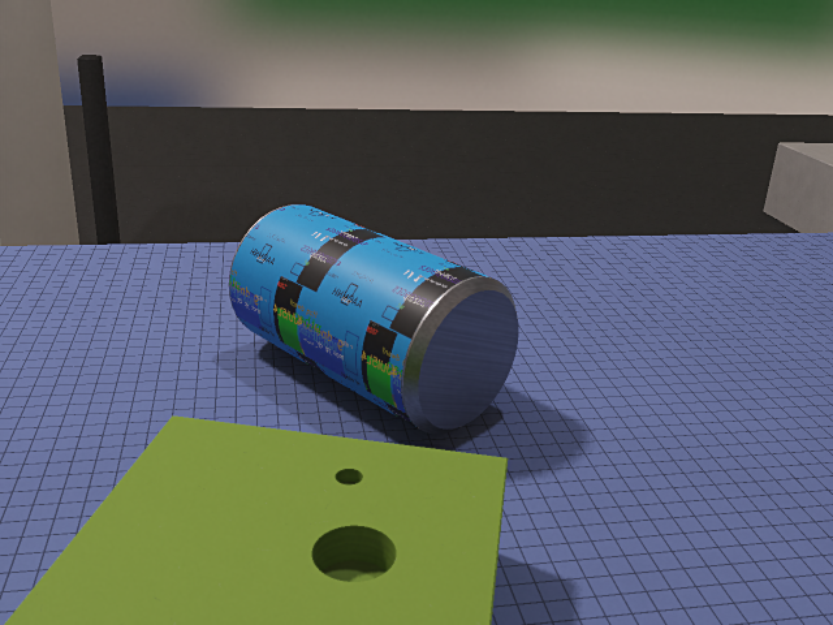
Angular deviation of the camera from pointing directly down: 66 deg
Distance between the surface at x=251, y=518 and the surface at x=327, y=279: 5.2 inches
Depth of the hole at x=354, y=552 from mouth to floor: 0.5 inches
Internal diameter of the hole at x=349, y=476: 0.3 inches
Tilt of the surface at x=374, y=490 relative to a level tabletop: 0 deg
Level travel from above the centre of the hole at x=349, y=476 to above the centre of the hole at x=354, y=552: 1.3 inches
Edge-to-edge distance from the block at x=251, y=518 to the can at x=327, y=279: 1.8 inches
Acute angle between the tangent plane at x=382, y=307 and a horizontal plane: 51 deg
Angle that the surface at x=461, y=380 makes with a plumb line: 0 deg
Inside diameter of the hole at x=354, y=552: 0.9 inches
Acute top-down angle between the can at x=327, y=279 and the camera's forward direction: 46 deg
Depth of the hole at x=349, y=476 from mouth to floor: 0.2 inches
